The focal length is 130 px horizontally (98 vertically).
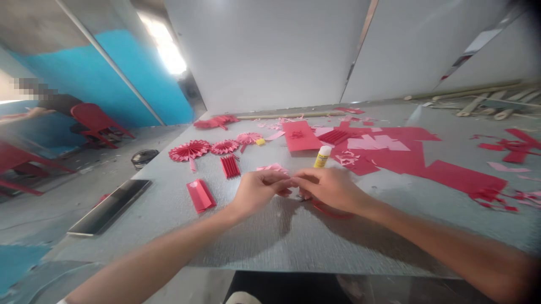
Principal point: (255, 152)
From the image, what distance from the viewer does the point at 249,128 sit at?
0.630 meters

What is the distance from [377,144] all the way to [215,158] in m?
0.527

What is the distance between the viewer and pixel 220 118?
2.467 ft

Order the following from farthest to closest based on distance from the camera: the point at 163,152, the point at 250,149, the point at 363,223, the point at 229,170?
the point at 163,152
the point at 250,149
the point at 229,170
the point at 363,223

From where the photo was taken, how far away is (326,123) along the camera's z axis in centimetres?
60.0

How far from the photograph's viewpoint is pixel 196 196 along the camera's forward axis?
1.025 feet

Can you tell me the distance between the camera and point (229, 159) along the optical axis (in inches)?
16.68

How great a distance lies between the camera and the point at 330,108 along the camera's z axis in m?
0.749

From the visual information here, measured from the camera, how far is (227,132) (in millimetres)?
610

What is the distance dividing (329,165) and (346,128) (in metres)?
0.290

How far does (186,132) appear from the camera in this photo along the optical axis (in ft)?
2.225

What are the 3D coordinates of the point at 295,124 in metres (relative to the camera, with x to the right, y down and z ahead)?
(0.183, -0.167, 0.609)

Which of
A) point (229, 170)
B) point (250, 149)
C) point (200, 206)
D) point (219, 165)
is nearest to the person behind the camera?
point (200, 206)

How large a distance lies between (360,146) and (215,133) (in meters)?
0.562

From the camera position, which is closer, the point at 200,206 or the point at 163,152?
the point at 200,206

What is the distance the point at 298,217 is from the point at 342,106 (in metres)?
0.840

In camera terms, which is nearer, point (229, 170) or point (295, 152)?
point (229, 170)

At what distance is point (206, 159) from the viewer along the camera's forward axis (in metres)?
0.463

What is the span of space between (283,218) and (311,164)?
0.664 ft

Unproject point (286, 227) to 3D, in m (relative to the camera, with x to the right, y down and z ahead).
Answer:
(0.057, 0.182, 0.245)

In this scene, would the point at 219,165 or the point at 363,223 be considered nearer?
the point at 363,223

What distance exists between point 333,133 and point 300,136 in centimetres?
12.9

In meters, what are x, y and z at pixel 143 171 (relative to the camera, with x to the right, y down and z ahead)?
(-0.373, 0.085, 0.449)
